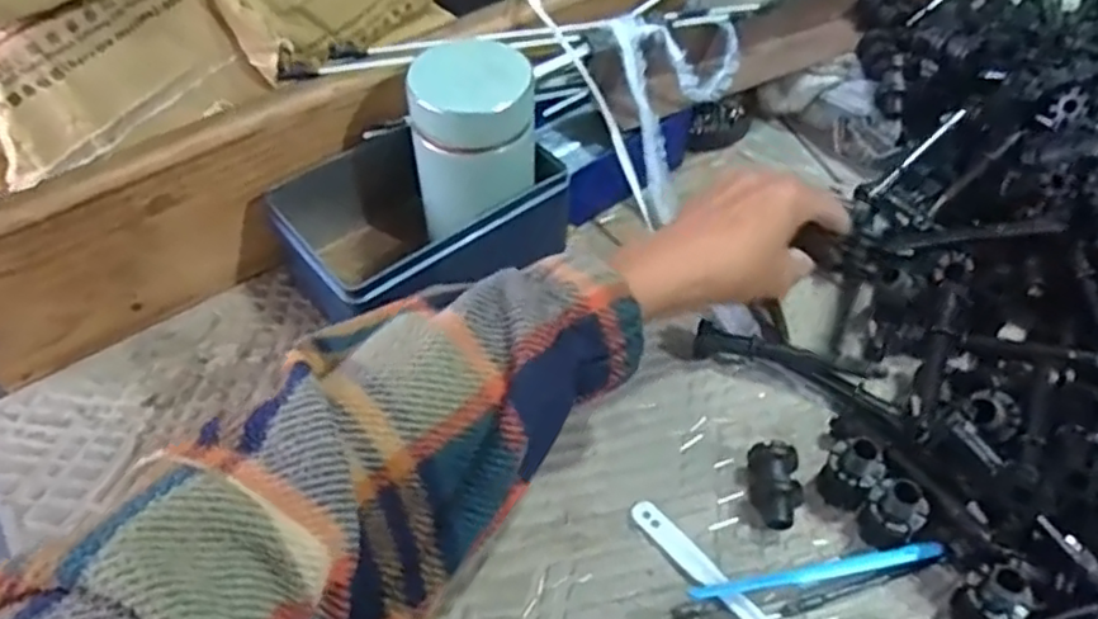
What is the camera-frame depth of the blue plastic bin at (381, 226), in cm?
45.0
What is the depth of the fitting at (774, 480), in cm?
36.7
